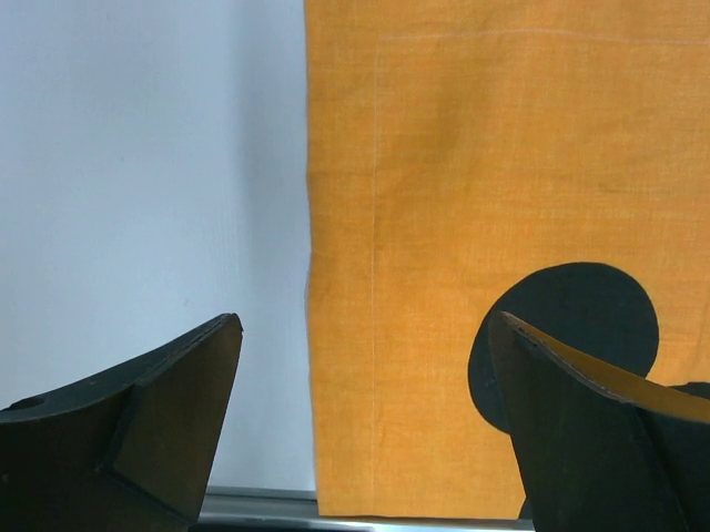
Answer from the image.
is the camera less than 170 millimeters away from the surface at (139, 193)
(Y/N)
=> N.
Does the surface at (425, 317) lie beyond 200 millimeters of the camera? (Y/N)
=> Y.
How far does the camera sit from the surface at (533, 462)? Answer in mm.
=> 110
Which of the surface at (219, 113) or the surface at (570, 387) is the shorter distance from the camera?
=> surface at (570, 387)
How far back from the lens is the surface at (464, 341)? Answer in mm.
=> 317
